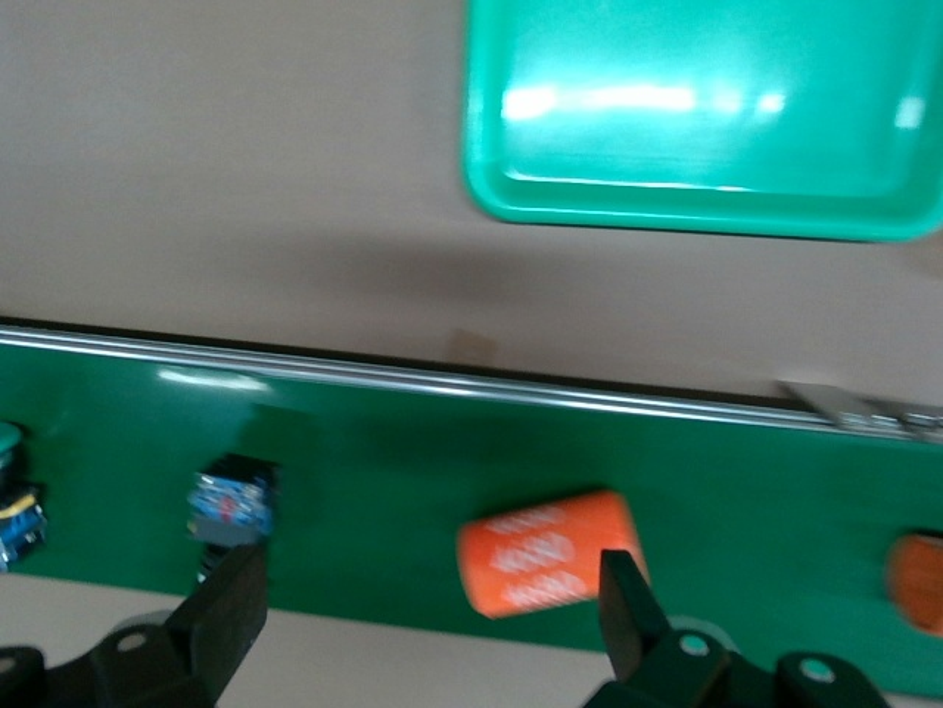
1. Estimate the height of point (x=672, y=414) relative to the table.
Its height is 6.8 cm.
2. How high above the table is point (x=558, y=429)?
Its height is 6.9 cm.
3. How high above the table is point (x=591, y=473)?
It's 6.9 cm up.
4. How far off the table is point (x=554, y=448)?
It's 6.9 cm up.
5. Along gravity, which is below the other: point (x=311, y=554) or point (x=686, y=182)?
It's point (x=686, y=182).
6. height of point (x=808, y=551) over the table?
Its height is 6.7 cm.
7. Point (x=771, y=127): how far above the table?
Its height is 0.0 cm.
